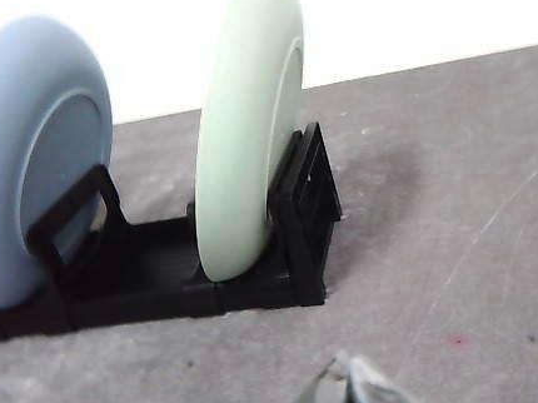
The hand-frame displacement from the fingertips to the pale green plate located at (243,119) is 2.0 inches to the left, 1.5 inches up and 6.6 inches forward.
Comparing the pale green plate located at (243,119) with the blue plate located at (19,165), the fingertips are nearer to the pale green plate.
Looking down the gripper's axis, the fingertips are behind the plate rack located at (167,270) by 11.0 inches.
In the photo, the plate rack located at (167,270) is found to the left of the gripper.
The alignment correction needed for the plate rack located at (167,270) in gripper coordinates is 5.4 inches to the left and 3.5 inches down.
